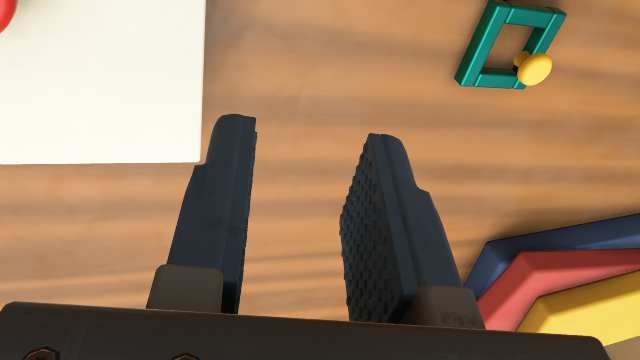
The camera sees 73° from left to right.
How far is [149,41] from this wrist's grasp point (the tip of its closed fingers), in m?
0.10

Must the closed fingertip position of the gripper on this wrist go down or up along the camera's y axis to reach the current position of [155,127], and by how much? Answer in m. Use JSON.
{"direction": "up", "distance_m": 0.024}

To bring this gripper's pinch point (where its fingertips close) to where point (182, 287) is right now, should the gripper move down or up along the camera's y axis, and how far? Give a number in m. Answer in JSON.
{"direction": "down", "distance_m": 0.020}

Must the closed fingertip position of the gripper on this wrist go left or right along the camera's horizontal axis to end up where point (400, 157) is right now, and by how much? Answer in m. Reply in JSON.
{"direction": "right", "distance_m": 0.026}

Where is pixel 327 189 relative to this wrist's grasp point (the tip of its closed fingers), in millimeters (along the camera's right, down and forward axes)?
(12, 10, 239)

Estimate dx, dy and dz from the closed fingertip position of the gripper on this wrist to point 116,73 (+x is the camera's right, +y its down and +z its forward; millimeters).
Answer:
(-83, -45, 58)

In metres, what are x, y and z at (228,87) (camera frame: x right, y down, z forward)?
(-0.059, -0.060, 0.281)

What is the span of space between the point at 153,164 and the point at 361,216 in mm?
228

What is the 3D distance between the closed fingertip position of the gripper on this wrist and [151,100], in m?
0.11

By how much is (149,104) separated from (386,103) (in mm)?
178

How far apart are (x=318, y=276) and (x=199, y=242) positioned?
0.39 m

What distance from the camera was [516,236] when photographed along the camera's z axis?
50.5cm

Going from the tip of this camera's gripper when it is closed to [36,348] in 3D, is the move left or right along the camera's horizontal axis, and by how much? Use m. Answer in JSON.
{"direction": "left", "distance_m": 0.031}

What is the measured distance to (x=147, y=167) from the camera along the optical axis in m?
0.31

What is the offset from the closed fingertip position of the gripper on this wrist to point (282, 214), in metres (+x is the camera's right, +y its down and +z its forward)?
(-0.027, 0.032, 0.246)

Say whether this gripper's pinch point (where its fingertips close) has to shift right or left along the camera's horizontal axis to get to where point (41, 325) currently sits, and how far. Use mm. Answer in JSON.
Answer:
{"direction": "left", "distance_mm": 32}

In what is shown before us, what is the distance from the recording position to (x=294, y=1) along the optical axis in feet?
0.83

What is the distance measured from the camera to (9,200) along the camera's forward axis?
295mm

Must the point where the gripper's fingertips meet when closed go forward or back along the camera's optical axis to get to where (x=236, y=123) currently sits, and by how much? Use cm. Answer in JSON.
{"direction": "back", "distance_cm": 2.1}

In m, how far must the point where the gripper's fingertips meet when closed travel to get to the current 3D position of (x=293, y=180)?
0.22
